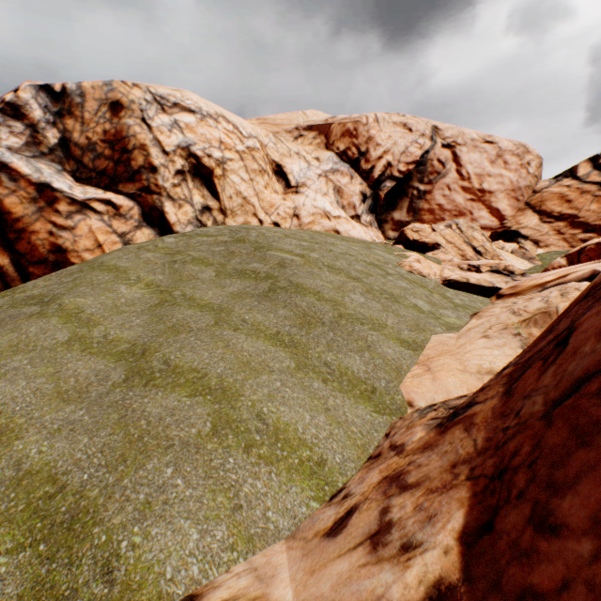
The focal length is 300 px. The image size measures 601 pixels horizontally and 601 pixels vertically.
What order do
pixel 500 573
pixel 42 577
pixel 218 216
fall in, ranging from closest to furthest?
pixel 500 573 < pixel 42 577 < pixel 218 216

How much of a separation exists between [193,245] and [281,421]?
46.1 ft

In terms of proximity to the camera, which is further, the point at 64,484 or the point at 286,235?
the point at 286,235

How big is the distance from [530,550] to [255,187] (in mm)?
26368

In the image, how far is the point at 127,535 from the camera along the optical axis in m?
4.00

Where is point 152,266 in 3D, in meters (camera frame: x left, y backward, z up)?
(7.16, -14.55, 1.66)

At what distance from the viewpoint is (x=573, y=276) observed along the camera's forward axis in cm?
1325

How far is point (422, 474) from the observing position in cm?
363

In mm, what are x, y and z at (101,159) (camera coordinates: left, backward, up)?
(13167, -19922, 9370)

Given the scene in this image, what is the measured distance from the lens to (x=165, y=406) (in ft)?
20.5

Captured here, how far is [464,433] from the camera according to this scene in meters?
3.83

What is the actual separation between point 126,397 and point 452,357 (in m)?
8.78

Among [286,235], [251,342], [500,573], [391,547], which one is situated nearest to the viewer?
[500,573]

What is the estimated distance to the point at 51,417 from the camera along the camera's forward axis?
632 centimetres

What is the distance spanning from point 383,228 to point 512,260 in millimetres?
14237

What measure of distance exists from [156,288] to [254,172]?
16301mm

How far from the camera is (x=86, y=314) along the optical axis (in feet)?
33.7

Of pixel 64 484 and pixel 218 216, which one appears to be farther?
pixel 218 216

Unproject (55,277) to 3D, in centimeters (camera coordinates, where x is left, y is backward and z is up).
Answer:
(1151, -1414, 108)

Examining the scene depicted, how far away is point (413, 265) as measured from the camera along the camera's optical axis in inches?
685

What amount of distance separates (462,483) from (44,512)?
18.8ft

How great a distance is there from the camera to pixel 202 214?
21953 mm

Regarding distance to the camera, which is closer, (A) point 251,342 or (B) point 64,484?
(B) point 64,484
